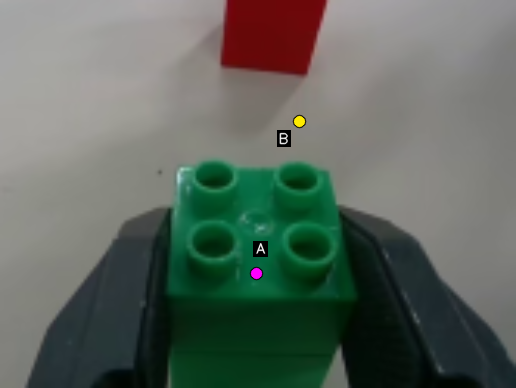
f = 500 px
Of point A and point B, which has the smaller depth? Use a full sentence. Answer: Between point B and point A, the nearer to the camera turns out to be point A.
